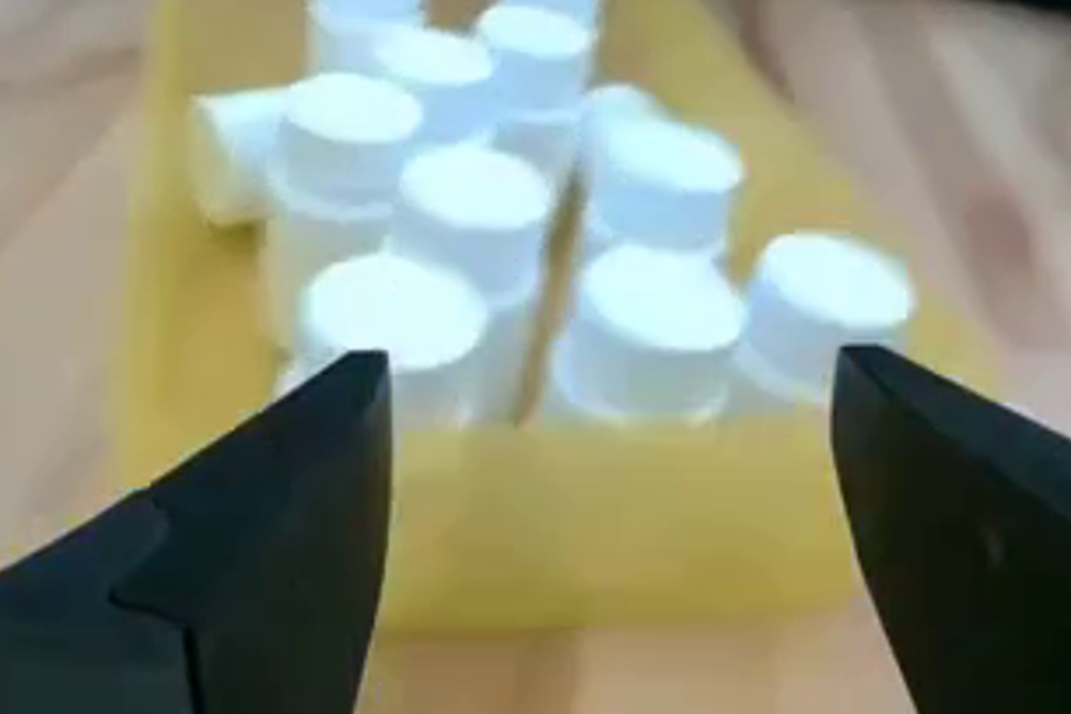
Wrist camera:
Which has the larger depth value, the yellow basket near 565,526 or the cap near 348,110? The cap, by depth.
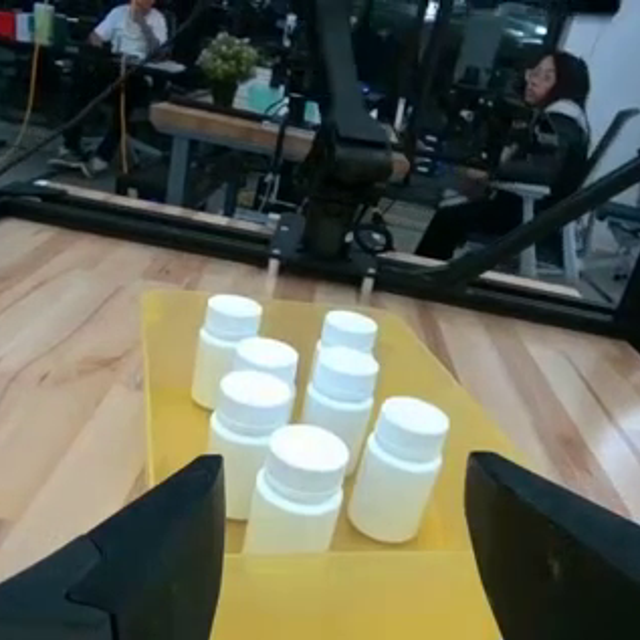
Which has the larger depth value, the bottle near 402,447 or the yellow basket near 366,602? The bottle, by depth.
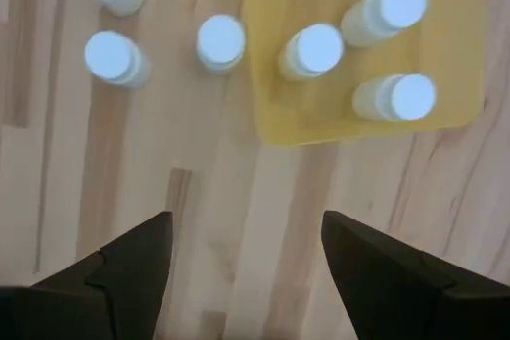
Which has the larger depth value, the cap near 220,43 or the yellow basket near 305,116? The yellow basket, by depth.
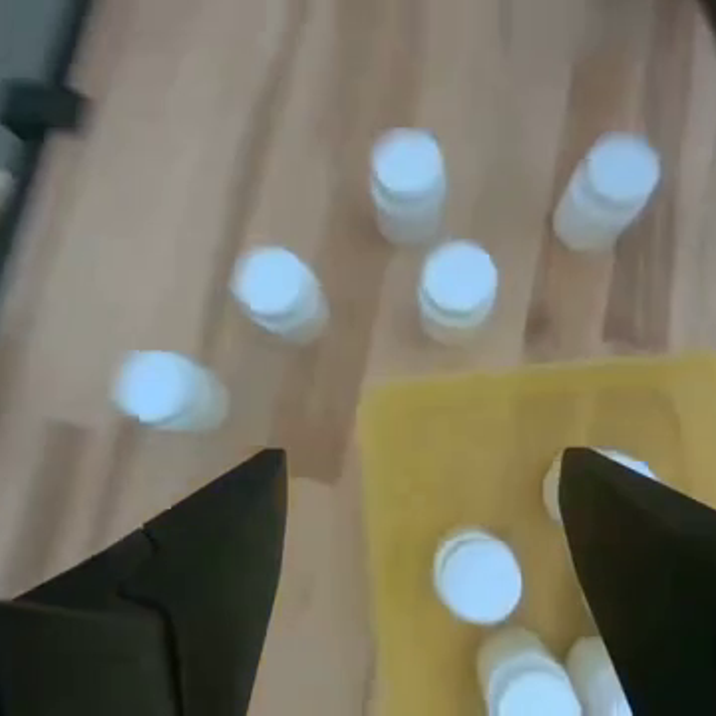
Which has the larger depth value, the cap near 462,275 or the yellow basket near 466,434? The yellow basket, by depth.
